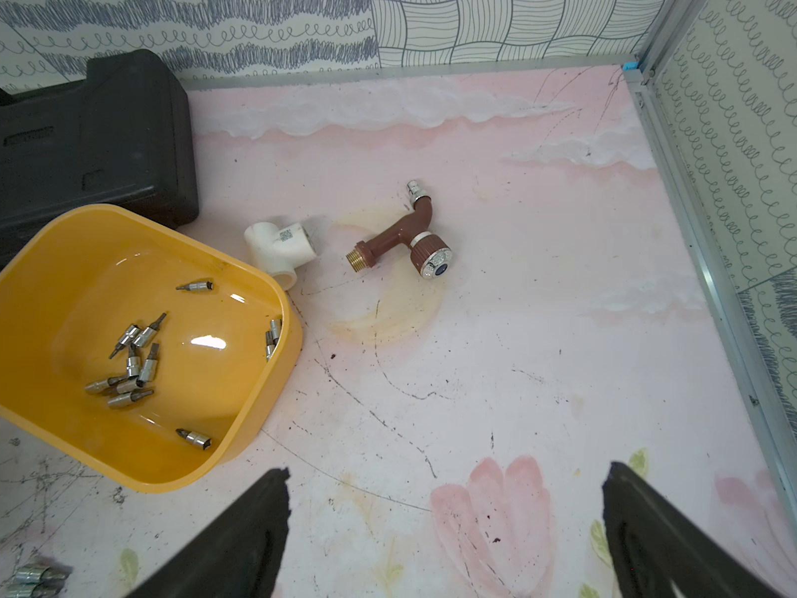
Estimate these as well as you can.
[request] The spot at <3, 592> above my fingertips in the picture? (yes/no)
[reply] No
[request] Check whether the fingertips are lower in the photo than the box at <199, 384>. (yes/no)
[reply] Yes
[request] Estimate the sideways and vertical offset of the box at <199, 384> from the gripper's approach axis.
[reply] Left: 22.9 centimeters, down: 12.3 centimeters
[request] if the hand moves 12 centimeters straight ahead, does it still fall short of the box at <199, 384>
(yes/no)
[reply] Yes
